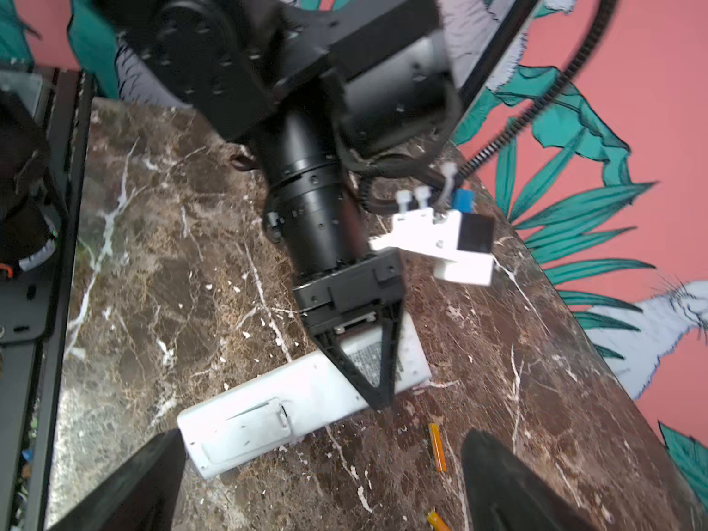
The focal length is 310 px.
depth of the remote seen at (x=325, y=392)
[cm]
21.7cm

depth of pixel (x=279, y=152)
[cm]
18.3cm

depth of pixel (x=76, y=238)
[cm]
31.4cm

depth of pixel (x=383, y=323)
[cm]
20.6cm

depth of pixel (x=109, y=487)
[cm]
6.2cm

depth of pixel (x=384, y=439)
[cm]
33.2cm

